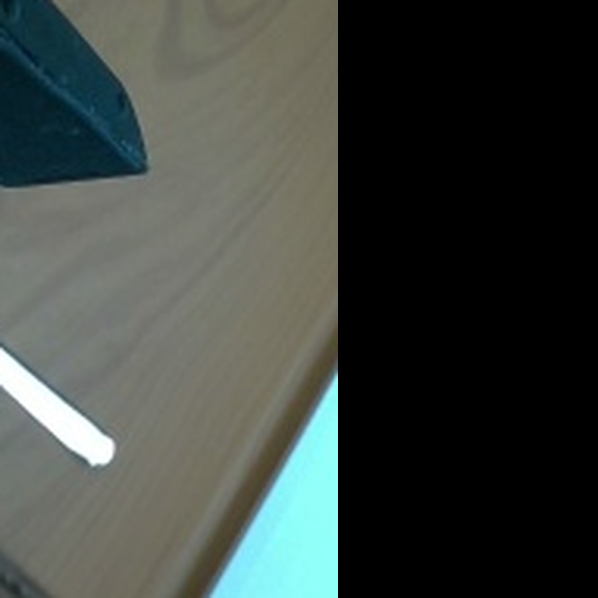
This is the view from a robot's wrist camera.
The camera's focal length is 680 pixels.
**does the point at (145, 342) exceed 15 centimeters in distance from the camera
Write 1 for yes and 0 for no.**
1

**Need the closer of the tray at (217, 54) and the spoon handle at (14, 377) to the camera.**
spoon handle

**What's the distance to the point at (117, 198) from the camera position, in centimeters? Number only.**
23.4

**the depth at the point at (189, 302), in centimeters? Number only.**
24.5

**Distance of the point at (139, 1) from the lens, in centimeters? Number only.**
25.2

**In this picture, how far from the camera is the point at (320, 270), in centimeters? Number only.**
28.7

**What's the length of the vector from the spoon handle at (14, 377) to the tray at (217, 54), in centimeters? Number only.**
14.8

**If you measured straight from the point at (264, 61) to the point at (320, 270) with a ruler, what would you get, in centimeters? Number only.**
8.6

